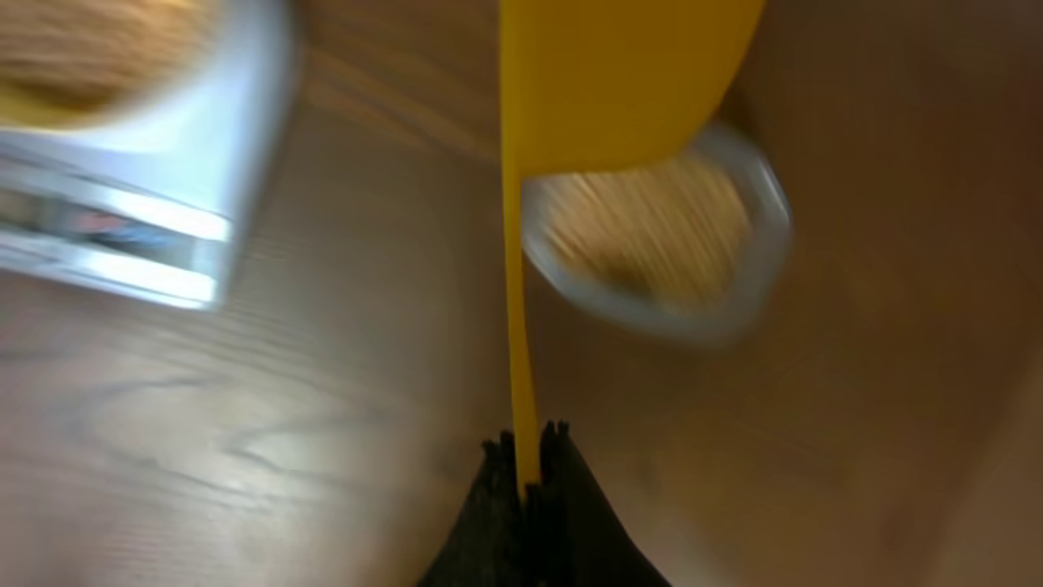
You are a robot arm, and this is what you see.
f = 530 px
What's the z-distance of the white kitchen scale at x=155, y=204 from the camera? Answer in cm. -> I'd say 28.7 centimeters.
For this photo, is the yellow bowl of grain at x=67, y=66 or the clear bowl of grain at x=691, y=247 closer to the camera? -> That's the yellow bowl of grain.
